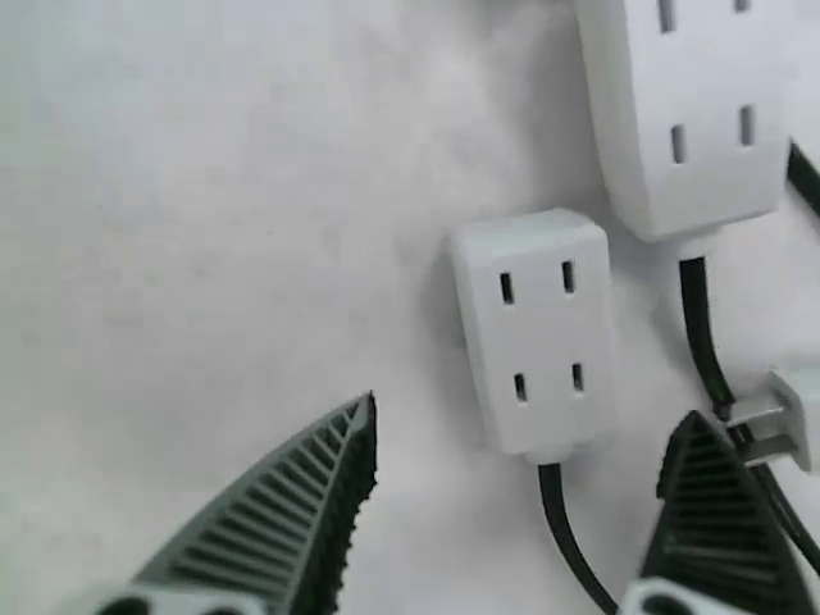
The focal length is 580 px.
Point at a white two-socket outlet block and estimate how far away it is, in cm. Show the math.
Location: (540, 333)
Opposite edges: (467, 350), (614, 325)
Size in the image = √((614 - 467)² + (350 - 325)²) = 149 px
Real size ≈ 2.9 cm
Distance from the camera = focal length × real size / size in the image = 580 × 2.9 / 149 = 11.3 cm
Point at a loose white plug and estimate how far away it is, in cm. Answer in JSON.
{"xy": [787, 418], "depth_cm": 12.2}
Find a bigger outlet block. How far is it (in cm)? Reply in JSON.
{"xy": [679, 104], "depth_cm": 10.0}
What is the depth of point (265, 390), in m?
0.13
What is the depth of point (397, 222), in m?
0.12
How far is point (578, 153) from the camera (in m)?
0.11
